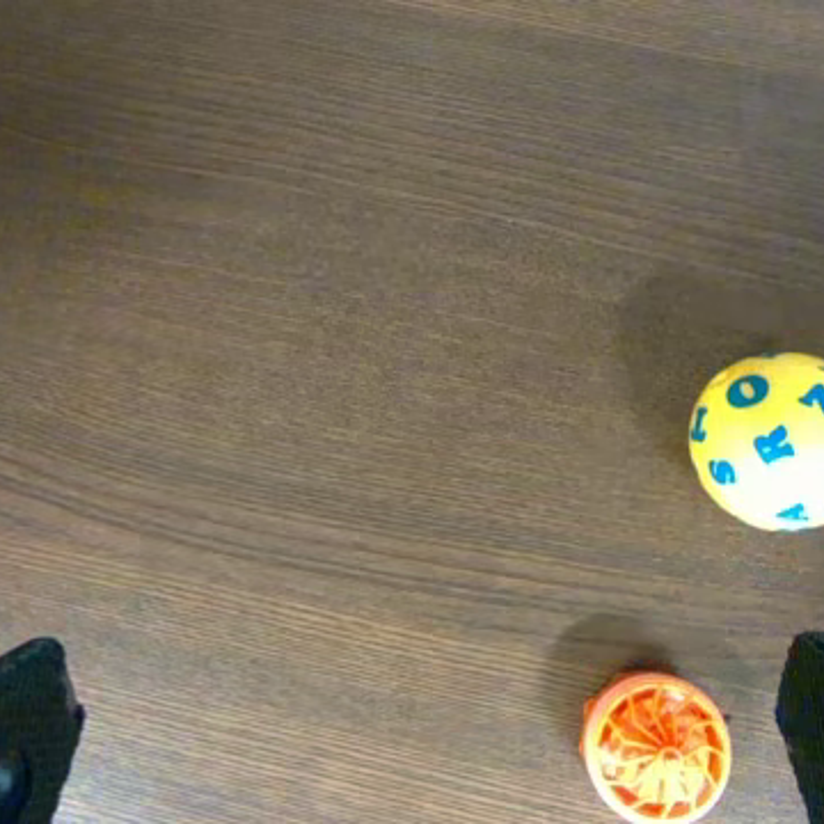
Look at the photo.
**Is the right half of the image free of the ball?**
no

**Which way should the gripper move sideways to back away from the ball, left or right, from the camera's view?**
left

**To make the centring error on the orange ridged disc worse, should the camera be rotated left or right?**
left

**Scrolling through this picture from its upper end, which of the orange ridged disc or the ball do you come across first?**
the ball

